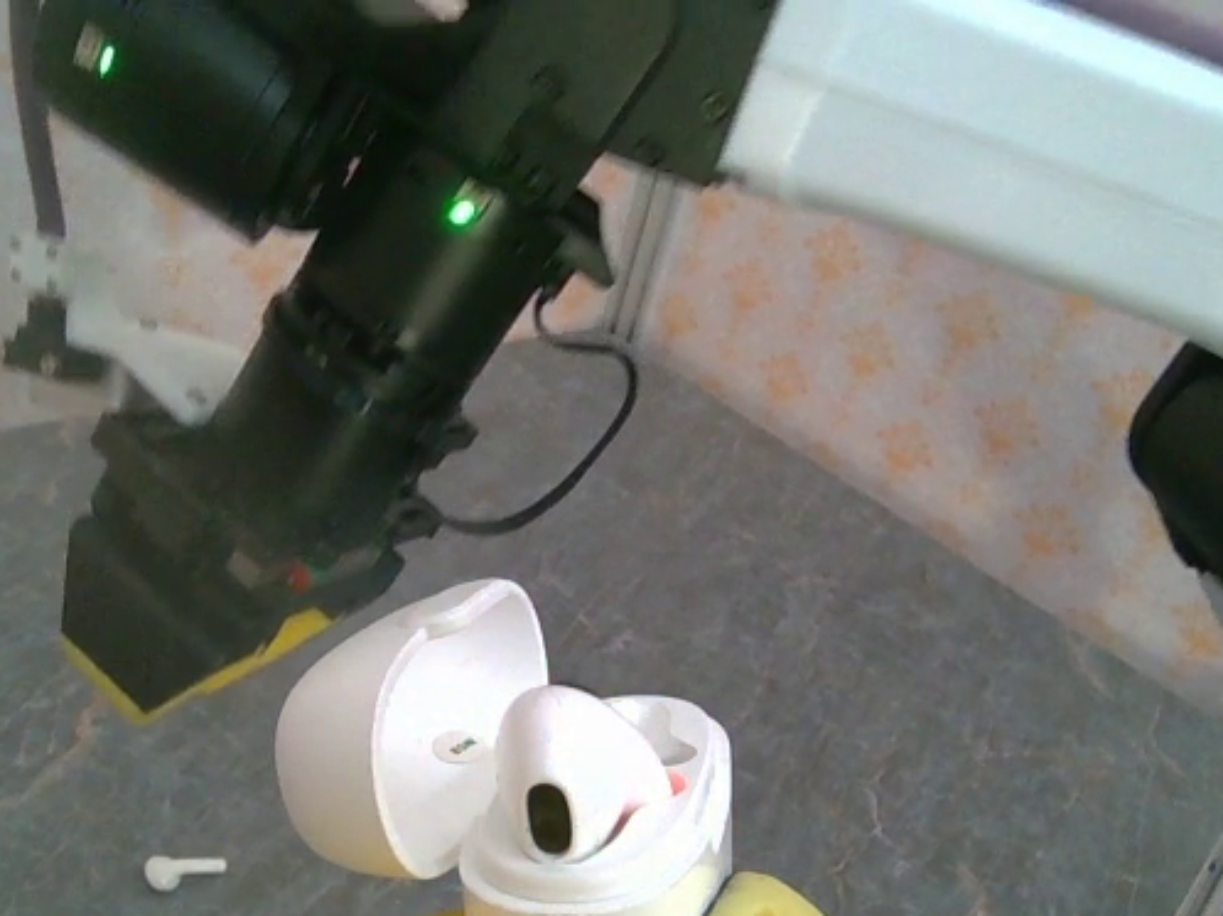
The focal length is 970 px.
Q: Which way should the lid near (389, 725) slide to get closer to the centre of the photo, right or left?
A: right
Q: Suppose the lid is dragged straight away from the white earbud near (578, 772). Which way does it move in the camera's view, left or right?
A: left
